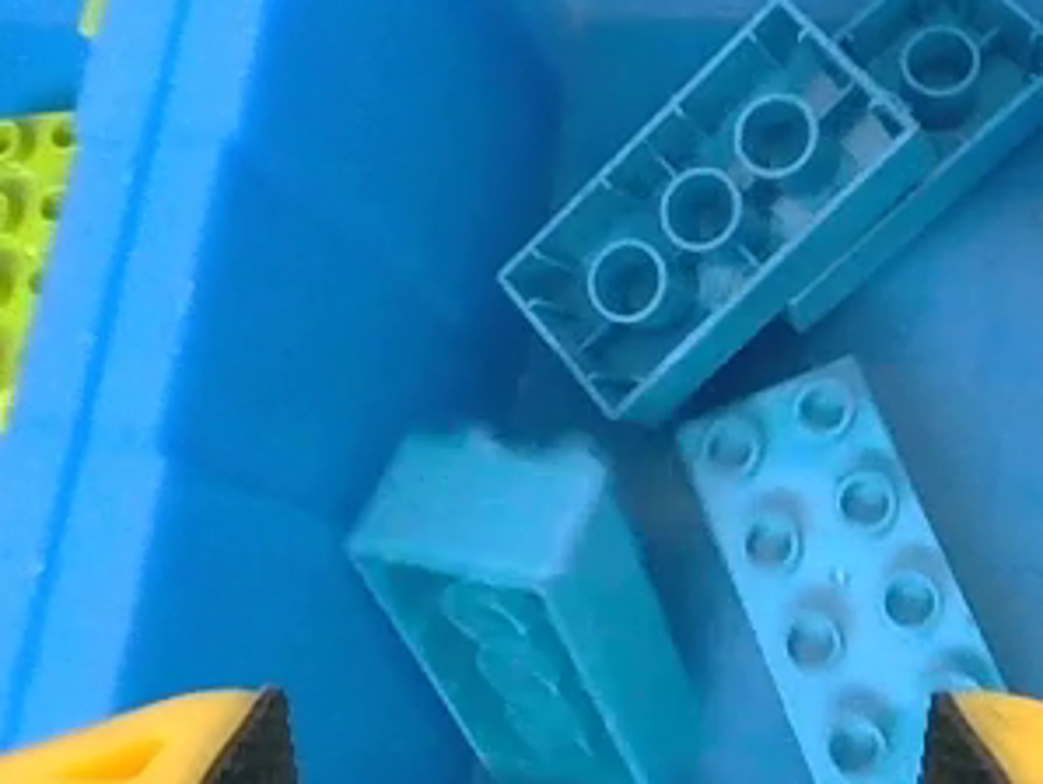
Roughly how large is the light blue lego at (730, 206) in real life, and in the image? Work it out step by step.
Real span ≈ 6.6 cm
Endpoints: (567, 370), (862, 75)
Span in pixels = √((862 − 567)² + (370 − 75)²) = 417 px
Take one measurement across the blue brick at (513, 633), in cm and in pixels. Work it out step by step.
Real span ≈ 3.4 cm
Endpoints: (426, 668), (648, 582)
Span in pixels = √((648 − 426)² + (668 − 582)²) = 238 px
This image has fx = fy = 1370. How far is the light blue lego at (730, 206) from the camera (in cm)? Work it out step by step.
Depth = focal length × real span ÷ span in pixels = 1370 × 6.6 ÷ 417 = 21.7 cm
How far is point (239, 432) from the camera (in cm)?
16.0
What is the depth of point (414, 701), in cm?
20.9
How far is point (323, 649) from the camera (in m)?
0.181
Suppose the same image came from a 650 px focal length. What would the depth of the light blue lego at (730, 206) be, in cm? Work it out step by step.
Depth = focal length × real span ÷ span in pixels = 650 × 6.6 ÷ 417 = 10.3 cm
